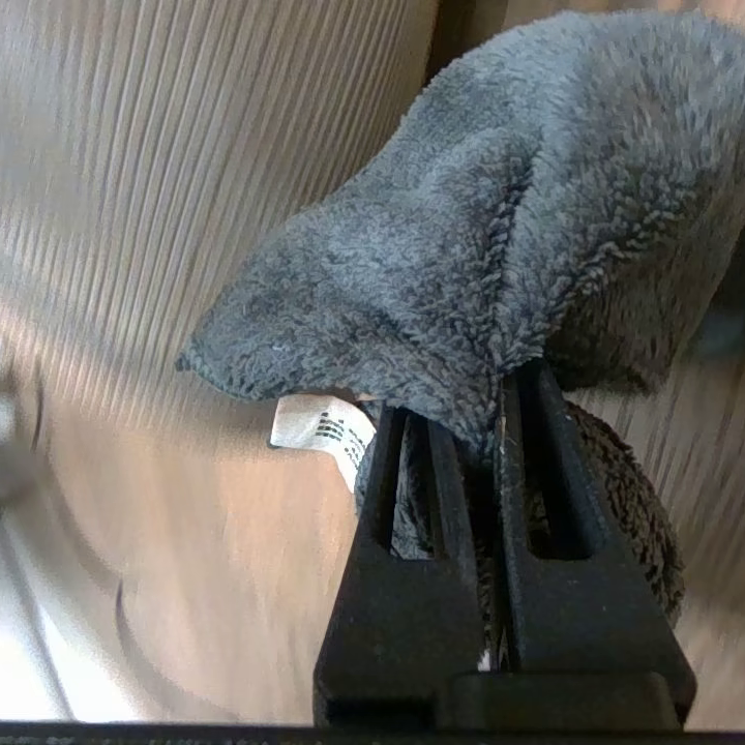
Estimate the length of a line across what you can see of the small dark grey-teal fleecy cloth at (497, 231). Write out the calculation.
Actual size ~ 7.3 cm
Edge pixels: (397, 127), (650, 392)
Apparent size = sqrt((650 - 397)**2 + (392 - 127)**2) = 366 px
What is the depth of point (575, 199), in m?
0.11
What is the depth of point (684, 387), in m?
0.19
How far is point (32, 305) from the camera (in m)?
0.20
